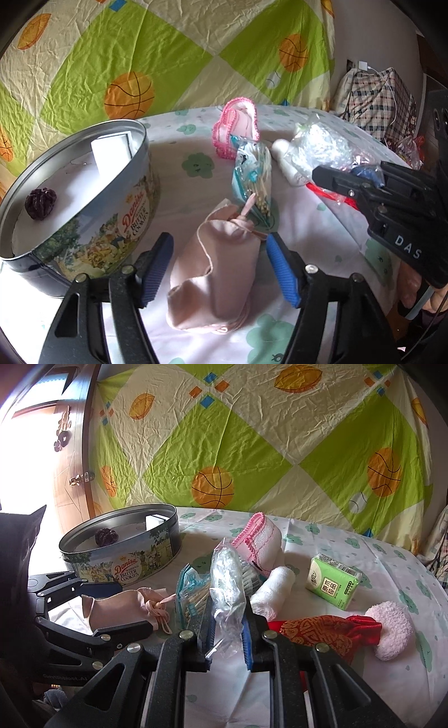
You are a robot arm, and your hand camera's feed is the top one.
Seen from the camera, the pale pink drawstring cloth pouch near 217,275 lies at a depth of 0.086 m.
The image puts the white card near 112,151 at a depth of 0.188 m.
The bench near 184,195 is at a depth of 0.189 m.
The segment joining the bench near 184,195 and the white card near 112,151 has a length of 0.117 m.
